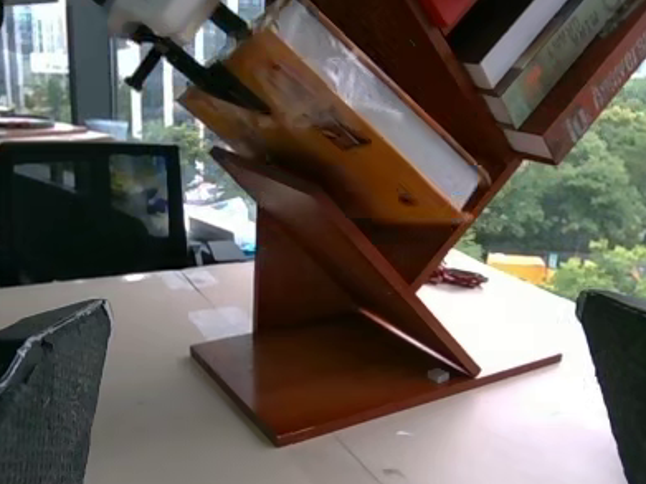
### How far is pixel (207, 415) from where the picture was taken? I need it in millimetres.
480 mm

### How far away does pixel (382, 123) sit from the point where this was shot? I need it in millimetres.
395 mm

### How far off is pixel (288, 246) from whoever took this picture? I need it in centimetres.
58.5 cm

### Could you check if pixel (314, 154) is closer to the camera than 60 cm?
yes

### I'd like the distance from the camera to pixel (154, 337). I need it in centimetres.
61.1 cm

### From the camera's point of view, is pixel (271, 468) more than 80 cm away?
no

